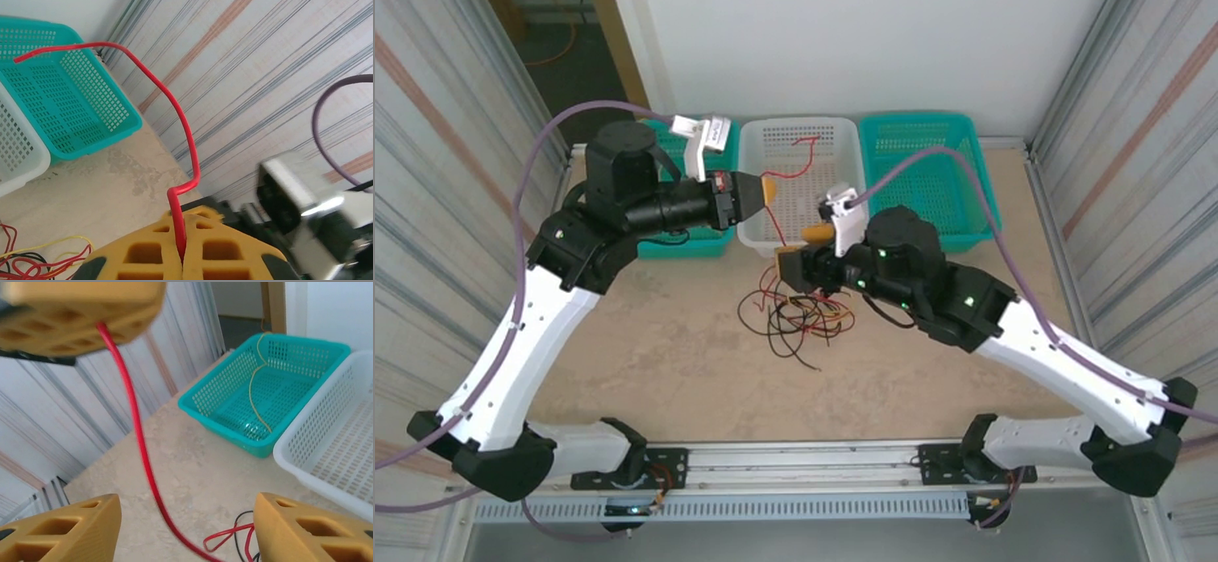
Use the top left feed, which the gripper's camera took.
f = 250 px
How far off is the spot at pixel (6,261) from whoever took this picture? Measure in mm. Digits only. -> 385
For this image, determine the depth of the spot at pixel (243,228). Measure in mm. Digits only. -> 189
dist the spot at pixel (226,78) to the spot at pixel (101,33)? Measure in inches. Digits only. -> 20
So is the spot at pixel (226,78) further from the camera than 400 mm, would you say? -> yep
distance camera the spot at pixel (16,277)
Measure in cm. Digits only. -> 38
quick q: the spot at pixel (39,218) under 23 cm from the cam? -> nope
